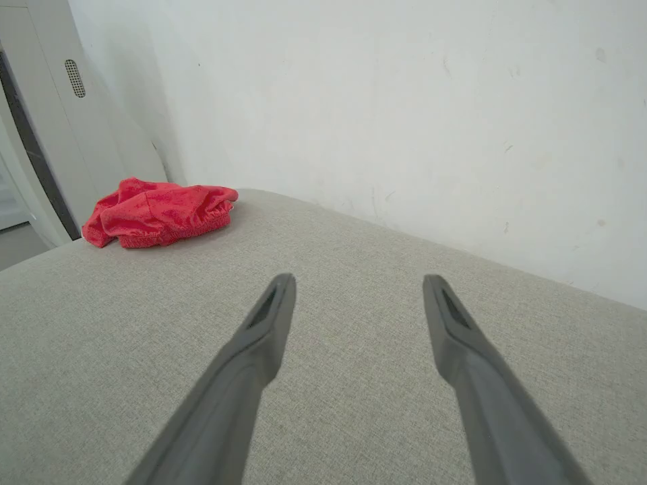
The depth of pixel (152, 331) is 12.6 in.
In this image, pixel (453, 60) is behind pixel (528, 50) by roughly 2.6 in.
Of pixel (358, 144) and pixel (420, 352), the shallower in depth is pixel (420, 352).
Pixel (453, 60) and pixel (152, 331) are 20.4 in apart.
